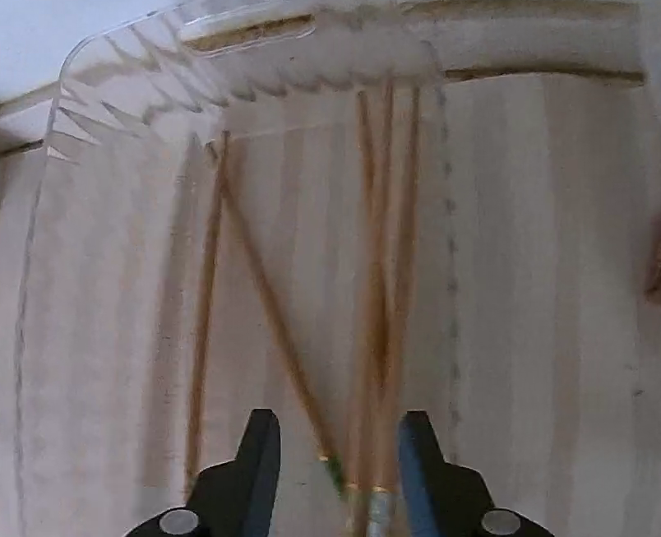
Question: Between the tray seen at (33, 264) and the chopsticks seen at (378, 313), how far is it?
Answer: Straight line: 24 centimeters.

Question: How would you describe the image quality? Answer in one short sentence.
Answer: The image is rather dim, soft and grainy.

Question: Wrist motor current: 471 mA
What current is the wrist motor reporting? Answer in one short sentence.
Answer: The wrist motor current is 471 mA.

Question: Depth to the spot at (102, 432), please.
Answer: Estimated at 27 centimeters.

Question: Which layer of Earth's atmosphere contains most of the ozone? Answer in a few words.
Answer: The stratosphere

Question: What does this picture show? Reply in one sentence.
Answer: Several thin brown sticks, some with coloured ends, lie in a clear plastic container on a striped surface, with two dark gripper fingers at the bottom of the view.

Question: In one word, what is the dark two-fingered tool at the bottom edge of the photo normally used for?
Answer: Gripping

